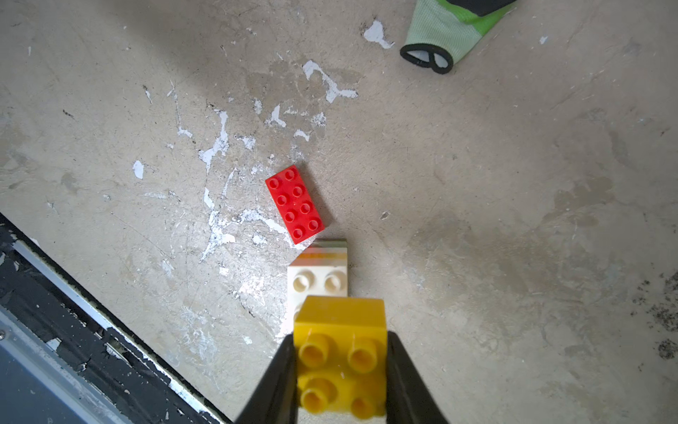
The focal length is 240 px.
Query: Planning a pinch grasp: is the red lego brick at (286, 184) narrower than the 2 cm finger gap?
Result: no
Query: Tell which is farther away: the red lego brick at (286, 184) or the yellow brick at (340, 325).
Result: red lego brick
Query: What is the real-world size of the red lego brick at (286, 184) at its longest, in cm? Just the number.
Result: 6.3
